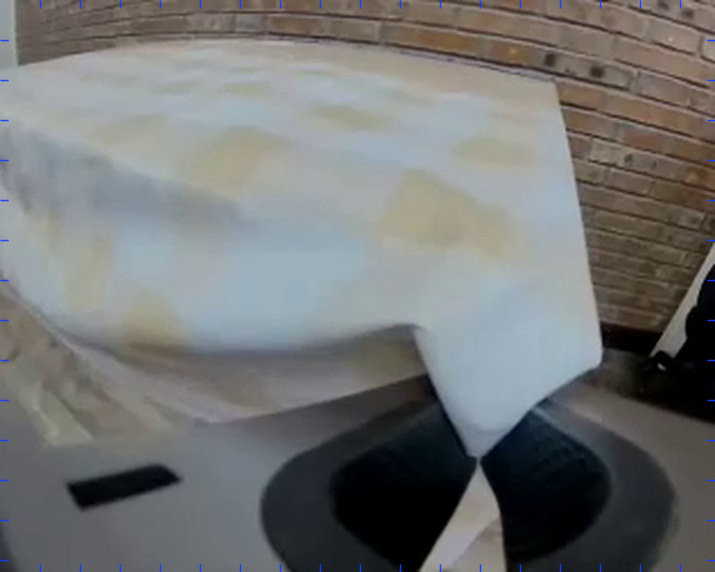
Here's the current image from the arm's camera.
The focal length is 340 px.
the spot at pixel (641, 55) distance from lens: 435 mm
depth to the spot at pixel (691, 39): 353 mm
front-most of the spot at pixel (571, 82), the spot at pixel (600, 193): The spot at pixel (571, 82)
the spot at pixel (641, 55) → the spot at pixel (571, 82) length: 174 mm
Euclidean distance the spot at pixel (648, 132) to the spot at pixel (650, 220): 240 mm
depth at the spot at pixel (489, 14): 552 mm
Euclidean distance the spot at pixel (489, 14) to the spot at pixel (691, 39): 466 mm
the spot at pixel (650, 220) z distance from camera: 634 mm
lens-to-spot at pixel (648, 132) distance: 520 mm
